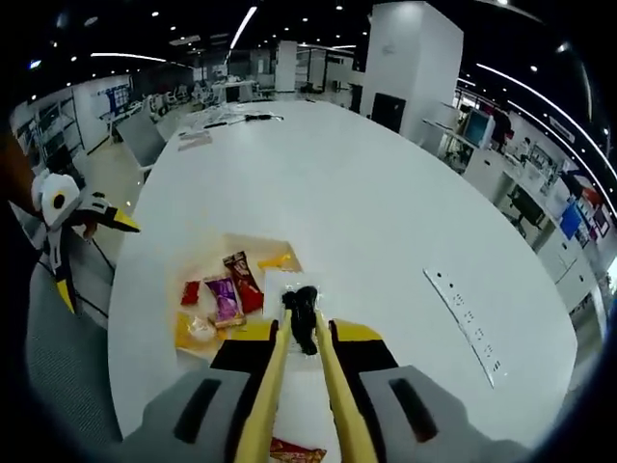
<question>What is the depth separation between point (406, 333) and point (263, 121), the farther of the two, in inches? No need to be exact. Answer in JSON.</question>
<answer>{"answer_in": 26}</answer>
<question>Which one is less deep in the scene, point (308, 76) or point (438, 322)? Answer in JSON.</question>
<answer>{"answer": "point (438, 322)"}</answer>
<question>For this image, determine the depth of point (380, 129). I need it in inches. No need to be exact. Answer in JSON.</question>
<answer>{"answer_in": 39}</answer>
